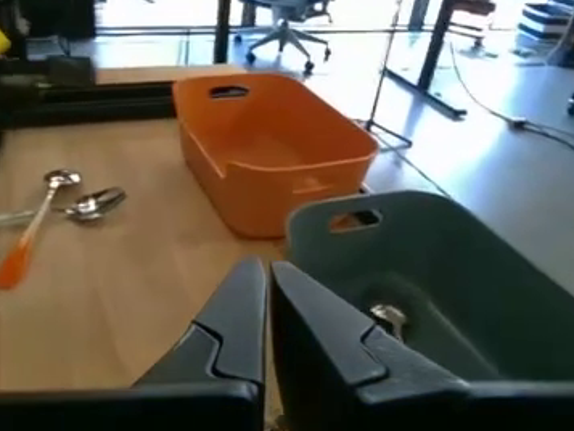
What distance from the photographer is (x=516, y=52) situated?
430.8cm

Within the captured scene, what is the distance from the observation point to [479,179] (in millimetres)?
2516

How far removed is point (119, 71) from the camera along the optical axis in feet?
2.360

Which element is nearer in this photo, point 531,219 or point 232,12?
point 531,219

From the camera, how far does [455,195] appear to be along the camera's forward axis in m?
2.371

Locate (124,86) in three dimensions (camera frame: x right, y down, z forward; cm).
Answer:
(-21.2, -16.9, 65.5)

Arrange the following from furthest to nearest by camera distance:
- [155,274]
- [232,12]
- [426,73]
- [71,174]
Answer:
[426,73] → [232,12] → [71,174] → [155,274]

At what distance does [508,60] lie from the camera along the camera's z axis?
165.24 inches

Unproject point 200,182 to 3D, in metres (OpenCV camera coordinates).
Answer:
(-0.087, -0.033, 0.512)

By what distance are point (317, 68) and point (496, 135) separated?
117.5 centimetres

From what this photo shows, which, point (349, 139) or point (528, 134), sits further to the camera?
point (528, 134)

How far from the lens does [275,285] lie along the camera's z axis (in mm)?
91

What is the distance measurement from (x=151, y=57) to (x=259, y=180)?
290.8 centimetres

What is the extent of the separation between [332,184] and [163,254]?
0.151 m

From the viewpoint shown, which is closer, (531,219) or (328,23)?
(531,219)

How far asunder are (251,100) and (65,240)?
10.52 inches

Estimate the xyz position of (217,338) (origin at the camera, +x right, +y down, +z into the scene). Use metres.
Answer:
(-0.009, 0.016, 0.070)

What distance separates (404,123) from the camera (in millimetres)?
2962

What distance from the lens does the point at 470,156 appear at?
2.697 metres

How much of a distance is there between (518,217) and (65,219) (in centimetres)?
216.2

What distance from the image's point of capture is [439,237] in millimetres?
407

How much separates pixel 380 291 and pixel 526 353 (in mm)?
106

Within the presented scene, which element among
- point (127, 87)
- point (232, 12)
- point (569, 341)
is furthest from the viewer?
point (232, 12)
